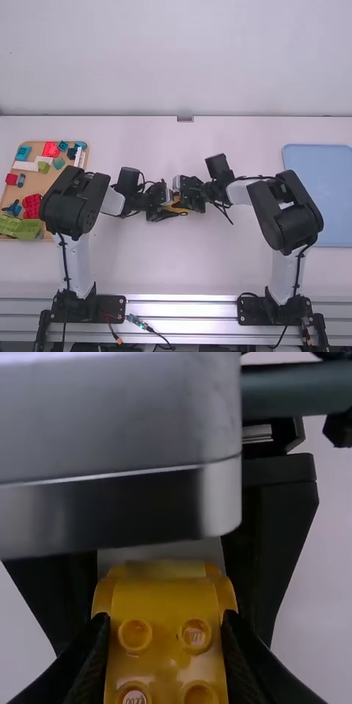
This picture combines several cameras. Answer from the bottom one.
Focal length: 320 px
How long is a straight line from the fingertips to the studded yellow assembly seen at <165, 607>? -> around 0.8 cm
